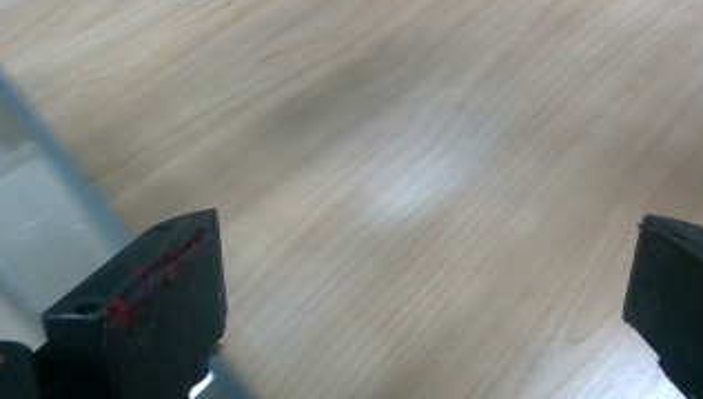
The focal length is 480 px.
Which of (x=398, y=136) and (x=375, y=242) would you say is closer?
(x=375, y=242)

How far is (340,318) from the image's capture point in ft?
0.673

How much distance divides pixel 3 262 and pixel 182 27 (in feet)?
0.561

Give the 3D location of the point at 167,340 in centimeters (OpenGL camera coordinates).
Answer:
(-2.8, -2.2, -7.5)

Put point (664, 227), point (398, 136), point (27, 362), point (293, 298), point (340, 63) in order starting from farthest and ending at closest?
point (340, 63) → point (398, 136) → point (293, 298) → point (664, 227) → point (27, 362)

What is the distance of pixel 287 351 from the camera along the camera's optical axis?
199 mm

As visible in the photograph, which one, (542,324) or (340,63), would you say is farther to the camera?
(340,63)

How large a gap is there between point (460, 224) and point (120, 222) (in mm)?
163

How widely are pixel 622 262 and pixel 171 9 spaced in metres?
0.305

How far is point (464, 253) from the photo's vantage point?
8.55 inches

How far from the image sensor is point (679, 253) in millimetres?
77

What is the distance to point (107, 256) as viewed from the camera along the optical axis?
0.226m

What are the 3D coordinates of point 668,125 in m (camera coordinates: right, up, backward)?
(0.170, 0.040, -0.249)

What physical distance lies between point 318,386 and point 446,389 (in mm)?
51

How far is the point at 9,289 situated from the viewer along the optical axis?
0.721 ft

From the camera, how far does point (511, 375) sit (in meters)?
0.187

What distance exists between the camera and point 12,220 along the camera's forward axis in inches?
9.47

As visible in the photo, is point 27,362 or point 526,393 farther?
point 526,393

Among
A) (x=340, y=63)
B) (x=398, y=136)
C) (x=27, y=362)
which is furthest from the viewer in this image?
(x=340, y=63)

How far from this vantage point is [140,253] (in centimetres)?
7.9

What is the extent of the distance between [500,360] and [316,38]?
8.44 inches

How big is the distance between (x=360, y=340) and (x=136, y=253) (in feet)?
0.446

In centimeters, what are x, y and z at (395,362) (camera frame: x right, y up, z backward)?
(1.8, -6.7, -19.3)
